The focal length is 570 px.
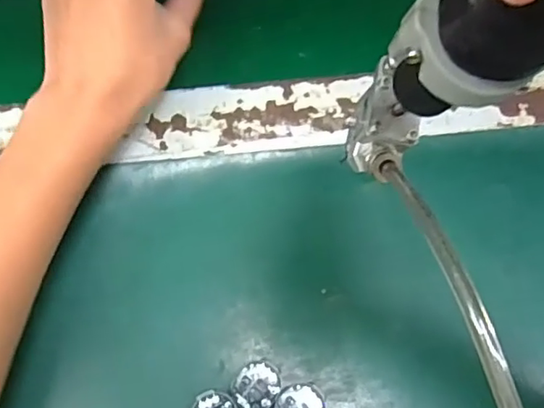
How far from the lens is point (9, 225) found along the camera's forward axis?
256 millimetres

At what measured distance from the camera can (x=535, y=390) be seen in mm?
326

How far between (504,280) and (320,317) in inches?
4.34

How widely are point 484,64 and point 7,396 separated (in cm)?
27.8

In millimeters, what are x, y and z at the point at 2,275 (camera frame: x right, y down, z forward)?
(-122, 32, 247)

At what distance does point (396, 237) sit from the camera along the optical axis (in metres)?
0.36

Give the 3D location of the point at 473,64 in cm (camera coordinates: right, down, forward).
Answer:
(5.5, -3.7, 16.3)

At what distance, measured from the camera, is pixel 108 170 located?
0.34m

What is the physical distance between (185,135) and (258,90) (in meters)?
0.06

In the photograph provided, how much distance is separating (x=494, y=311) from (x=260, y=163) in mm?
165

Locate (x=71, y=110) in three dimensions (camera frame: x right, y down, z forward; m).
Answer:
(-0.103, -0.047, 0.289)

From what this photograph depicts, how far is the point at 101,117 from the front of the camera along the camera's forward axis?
0.29 m

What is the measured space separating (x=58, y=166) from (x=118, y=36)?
7.6 centimetres

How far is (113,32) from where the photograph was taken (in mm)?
299

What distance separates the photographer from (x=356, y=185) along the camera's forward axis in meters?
0.36

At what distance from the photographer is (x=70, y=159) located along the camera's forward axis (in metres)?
0.28

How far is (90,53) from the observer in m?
0.30

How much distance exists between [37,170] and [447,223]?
236 millimetres
